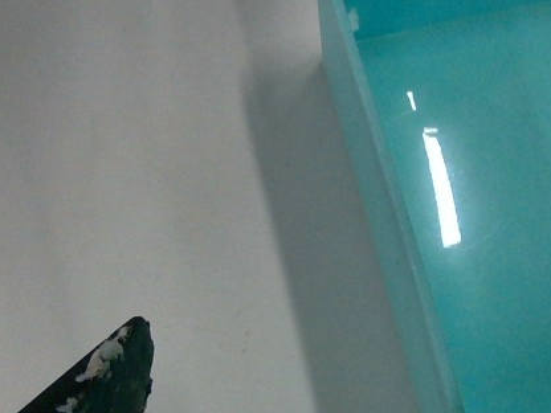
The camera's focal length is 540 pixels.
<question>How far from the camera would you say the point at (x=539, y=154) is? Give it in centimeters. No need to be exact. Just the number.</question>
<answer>25</answer>
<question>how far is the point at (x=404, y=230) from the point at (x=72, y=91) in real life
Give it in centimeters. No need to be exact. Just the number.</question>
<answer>19</answer>
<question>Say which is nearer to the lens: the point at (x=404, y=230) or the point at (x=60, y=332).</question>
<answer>point at (x=404, y=230)</answer>
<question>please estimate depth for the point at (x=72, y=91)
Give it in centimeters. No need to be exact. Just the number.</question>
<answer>25</answer>
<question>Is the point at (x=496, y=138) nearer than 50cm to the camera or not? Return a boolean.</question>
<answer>true</answer>
